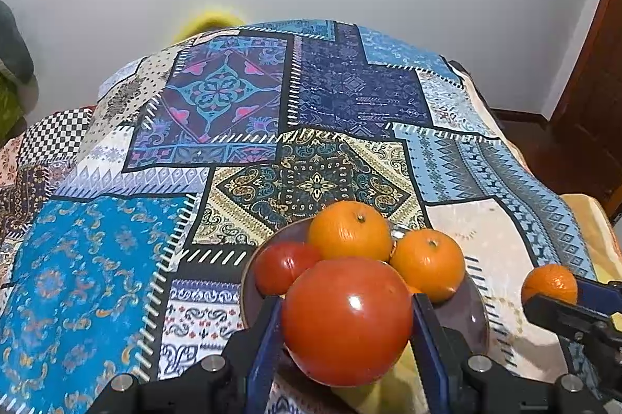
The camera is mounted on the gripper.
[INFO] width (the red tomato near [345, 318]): 43 mm.
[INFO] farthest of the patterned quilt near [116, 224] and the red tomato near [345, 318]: The patterned quilt.
